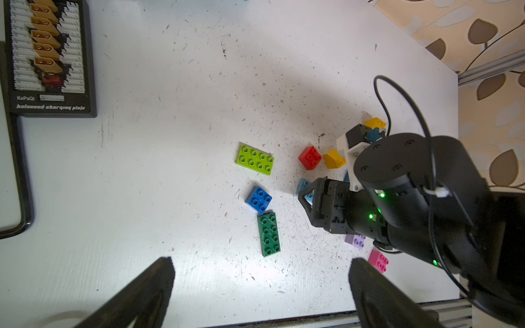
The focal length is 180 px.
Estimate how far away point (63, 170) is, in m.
0.22
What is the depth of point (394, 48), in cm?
51.4
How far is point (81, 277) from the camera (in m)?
0.22
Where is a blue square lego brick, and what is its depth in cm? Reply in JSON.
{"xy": [257, 199], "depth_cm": 29.8}
